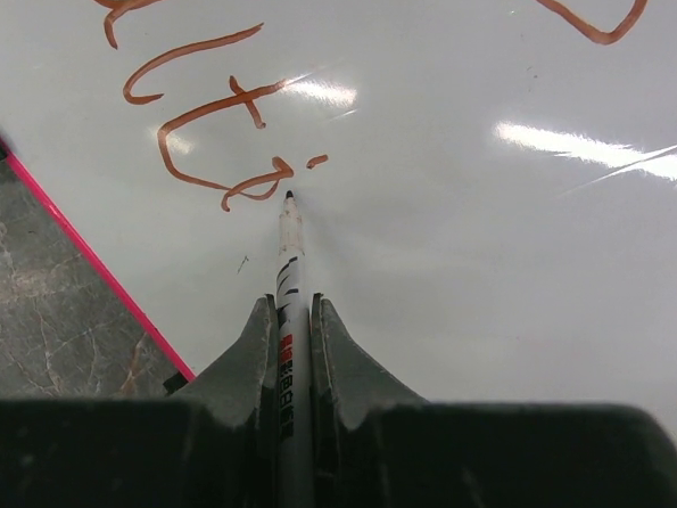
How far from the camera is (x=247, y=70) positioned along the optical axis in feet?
0.544

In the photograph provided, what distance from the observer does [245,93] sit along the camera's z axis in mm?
171

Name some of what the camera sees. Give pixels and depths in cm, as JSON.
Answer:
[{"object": "white marker", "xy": [289, 287], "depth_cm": 13.7}]

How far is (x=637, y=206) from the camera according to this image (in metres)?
0.167

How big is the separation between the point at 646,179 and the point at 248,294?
0.154 metres

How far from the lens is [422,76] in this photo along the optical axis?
157 mm

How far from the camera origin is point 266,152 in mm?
180

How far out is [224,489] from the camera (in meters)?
0.043

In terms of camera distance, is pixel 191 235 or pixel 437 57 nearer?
pixel 437 57

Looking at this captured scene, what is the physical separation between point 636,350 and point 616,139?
0.086m

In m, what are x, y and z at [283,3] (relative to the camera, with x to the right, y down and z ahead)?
(-0.017, -0.078, 0.153)

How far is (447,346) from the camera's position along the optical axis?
0.209m

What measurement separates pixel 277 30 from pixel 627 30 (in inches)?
4.02

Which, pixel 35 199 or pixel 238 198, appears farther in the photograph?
pixel 35 199

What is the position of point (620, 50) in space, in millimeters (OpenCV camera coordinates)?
(80, -58, 145)

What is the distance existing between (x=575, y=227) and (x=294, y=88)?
0.107 metres

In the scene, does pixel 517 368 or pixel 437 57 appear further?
pixel 517 368

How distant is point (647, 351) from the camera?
194mm
